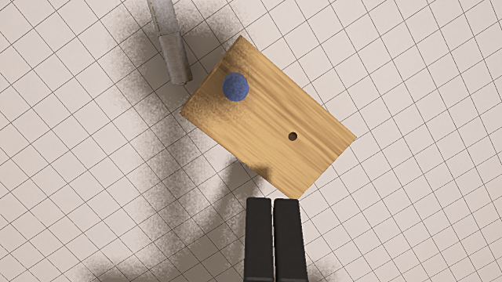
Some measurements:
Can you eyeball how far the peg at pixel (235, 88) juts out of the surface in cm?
1.0
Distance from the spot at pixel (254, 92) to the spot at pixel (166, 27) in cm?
4.8
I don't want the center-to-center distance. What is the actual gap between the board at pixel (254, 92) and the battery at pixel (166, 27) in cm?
0.4
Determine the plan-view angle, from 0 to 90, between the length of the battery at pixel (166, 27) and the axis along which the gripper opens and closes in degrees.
75
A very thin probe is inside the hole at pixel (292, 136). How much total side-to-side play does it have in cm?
0.4
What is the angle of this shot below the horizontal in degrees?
72
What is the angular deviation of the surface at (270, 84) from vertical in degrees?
90
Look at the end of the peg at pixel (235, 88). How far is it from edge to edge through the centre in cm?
1.1
